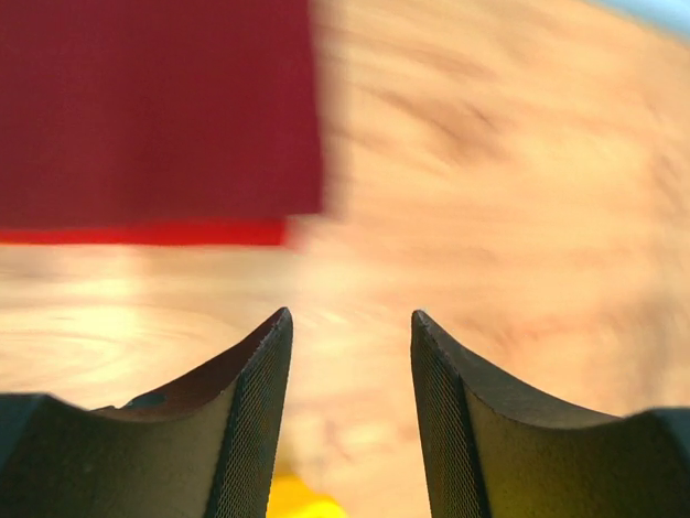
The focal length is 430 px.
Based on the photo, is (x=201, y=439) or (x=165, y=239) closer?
(x=201, y=439)

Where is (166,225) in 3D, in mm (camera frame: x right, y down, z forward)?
(-117, -22, 285)

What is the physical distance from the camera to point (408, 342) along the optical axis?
0.39 metres

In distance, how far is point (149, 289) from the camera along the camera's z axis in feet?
0.98

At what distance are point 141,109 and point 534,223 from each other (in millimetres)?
368

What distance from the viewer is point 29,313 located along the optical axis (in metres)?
0.27

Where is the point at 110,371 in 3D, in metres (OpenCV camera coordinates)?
(-0.161, 0.078, 0.296)

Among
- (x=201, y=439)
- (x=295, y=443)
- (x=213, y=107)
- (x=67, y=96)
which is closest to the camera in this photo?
(x=201, y=439)

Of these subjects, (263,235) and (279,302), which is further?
(279,302)

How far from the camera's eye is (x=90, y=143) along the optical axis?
0.26m

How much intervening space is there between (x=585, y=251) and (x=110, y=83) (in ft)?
1.56

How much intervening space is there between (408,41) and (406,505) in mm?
429

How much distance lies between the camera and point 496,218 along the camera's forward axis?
1.371 feet

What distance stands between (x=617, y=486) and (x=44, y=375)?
1.090 ft

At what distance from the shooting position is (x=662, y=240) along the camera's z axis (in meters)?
0.53

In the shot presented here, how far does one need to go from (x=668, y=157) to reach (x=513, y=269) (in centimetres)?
27.7

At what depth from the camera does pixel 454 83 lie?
37.9 centimetres

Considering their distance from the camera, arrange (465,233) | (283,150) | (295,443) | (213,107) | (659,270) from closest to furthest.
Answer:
(213,107)
(283,150)
(295,443)
(465,233)
(659,270)

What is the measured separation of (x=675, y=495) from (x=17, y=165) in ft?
1.03

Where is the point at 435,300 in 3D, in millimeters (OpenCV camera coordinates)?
(85, 39, 401)

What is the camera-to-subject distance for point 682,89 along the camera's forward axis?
511 mm

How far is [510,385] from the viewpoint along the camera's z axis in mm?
86
